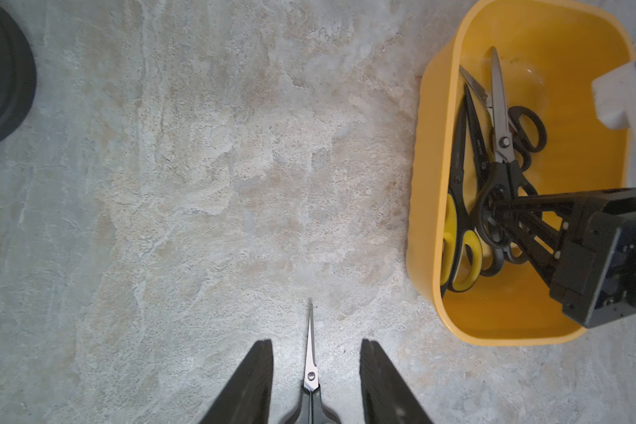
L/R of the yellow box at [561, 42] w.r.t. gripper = right
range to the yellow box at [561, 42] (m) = 0.218
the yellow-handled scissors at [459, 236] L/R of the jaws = right
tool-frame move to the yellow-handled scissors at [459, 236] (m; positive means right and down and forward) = [0.126, 0.047, 0.135]
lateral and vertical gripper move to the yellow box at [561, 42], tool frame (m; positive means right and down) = [0.201, -0.098]
